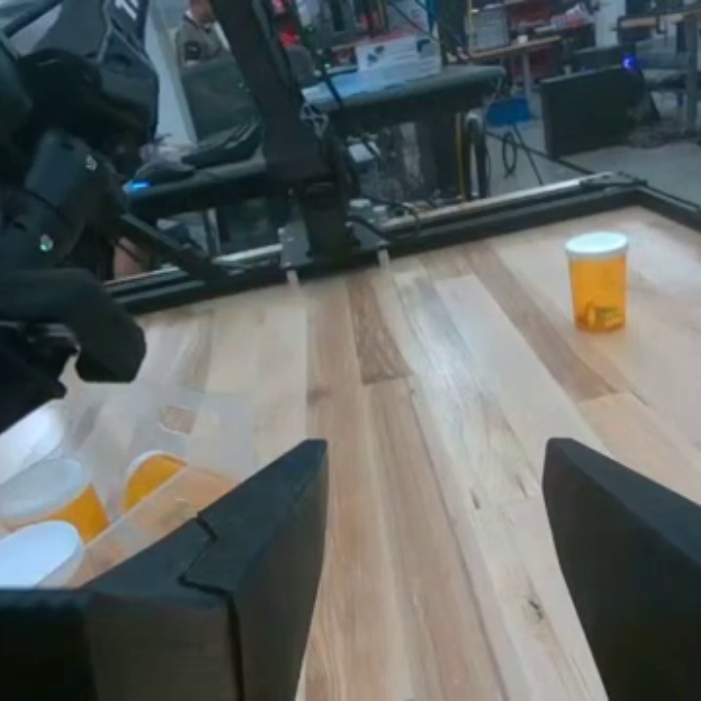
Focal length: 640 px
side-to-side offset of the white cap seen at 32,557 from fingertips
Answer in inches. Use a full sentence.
The lateral move that lines the hand up with the white cap seen at 32,557 is 5.9 inches to the left.
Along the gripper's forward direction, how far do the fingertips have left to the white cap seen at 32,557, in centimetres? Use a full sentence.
The along-axis distance from the fingertips to the white cap seen at 32,557 works out to 11.2 centimetres.
